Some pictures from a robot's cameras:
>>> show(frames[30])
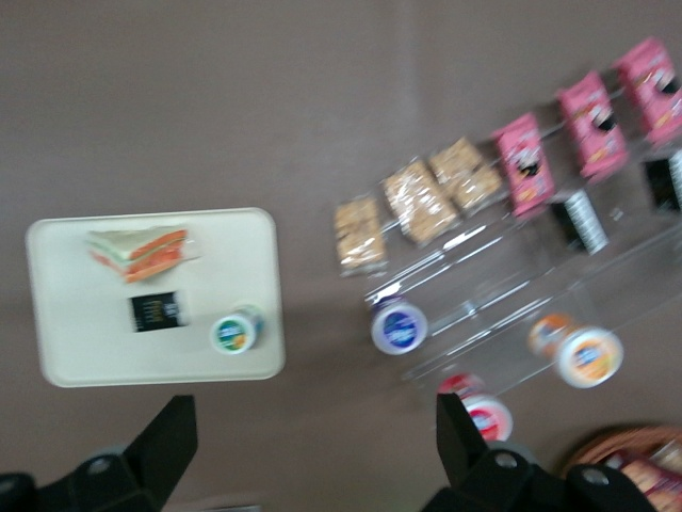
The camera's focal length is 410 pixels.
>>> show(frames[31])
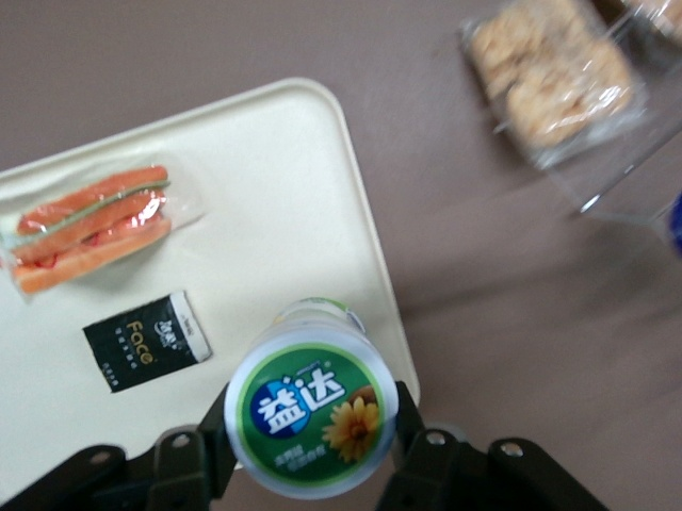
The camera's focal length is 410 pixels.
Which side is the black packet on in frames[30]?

left

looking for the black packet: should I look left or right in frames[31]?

left

